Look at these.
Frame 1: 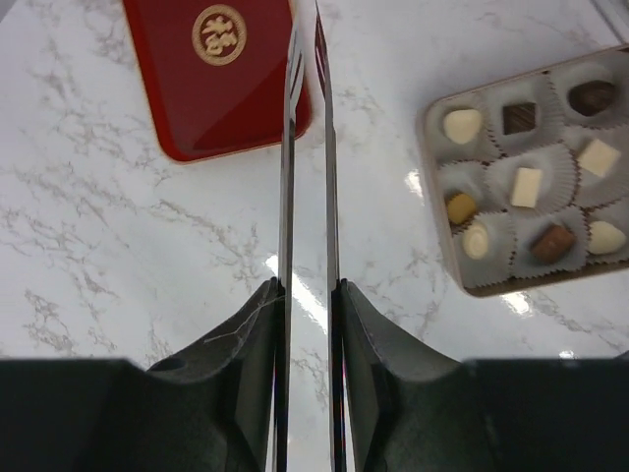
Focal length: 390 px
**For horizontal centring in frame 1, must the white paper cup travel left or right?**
left

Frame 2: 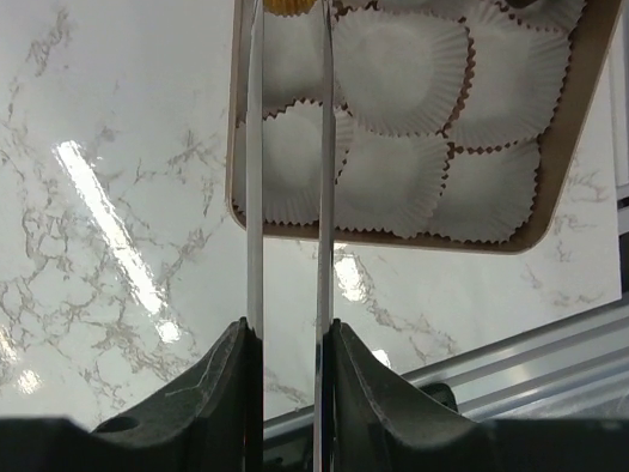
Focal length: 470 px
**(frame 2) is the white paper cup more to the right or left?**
right

